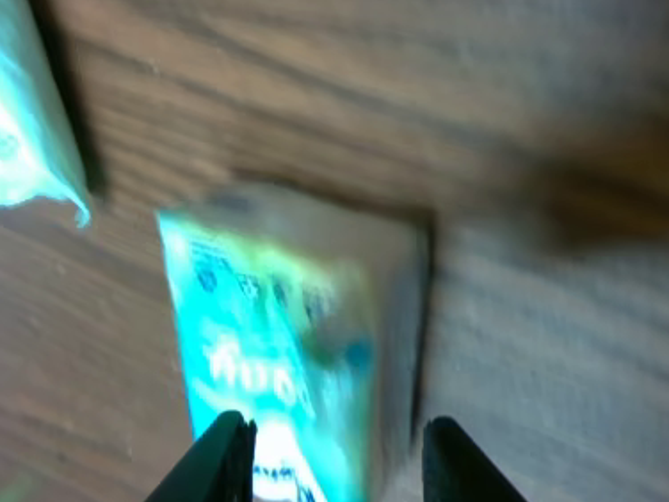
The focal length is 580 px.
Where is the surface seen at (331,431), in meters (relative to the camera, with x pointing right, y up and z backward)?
(0.000, -0.036, -0.116)

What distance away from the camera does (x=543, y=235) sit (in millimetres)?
107

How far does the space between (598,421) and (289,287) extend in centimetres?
7.0

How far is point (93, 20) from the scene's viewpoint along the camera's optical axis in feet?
0.442

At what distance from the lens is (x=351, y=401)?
0.112 m

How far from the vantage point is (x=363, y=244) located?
0.363 feet

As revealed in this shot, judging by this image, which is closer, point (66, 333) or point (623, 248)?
point (623, 248)

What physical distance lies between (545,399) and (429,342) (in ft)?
0.089

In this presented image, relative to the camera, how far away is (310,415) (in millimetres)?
116

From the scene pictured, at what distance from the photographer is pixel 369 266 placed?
105 mm

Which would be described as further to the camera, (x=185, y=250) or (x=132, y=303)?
(x=132, y=303)

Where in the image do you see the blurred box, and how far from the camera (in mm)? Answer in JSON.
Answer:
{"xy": [294, 351], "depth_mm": 110}

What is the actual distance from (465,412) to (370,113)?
0.235ft

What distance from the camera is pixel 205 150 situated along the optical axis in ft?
0.446

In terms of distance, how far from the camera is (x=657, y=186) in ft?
0.307

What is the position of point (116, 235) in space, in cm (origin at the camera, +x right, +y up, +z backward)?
(-6.2, 0.4, -16.6)

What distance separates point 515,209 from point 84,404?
0.589ft

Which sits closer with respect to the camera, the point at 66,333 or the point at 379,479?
the point at 379,479
